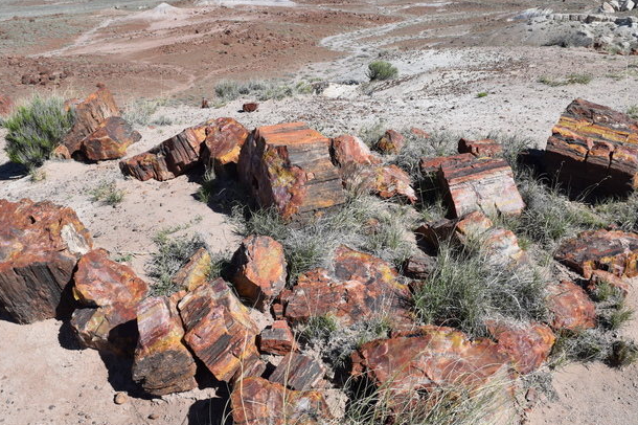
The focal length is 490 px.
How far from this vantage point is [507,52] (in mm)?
14481

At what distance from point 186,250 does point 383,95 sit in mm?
7544

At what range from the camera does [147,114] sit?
9573 millimetres

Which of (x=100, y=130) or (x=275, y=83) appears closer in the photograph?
(x=100, y=130)

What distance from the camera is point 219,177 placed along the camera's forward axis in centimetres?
602

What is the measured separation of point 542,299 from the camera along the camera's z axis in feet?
13.3

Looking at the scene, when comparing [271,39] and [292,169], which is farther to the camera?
[271,39]

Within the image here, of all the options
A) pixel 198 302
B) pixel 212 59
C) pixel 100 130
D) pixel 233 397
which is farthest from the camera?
pixel 212 59

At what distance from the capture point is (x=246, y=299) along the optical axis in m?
4.15

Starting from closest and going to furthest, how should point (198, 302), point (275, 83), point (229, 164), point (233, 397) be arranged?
1. point (233, 397)
2. point (198, 302)
3. point (229, 164)
4. point (275, 83)

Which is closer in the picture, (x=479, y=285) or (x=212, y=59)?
(x=479, y=285)

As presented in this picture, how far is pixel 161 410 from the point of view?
347cm

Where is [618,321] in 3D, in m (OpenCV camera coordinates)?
(2.53, 0.92, 4.09)

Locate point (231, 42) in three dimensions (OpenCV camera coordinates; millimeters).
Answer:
(-4476, -8731, 24854)

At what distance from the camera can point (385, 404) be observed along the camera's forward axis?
2.97m

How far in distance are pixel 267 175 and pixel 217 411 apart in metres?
2.25

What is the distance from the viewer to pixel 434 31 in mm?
27270

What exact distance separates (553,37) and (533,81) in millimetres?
8030

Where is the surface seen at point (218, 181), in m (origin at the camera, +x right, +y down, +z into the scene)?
(-1.22, -0.38, 5.95)

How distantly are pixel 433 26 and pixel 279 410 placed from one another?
30216 mm

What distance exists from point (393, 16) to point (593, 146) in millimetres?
33434

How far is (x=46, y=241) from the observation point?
428 cm

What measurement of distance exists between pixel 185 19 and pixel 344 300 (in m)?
34.4
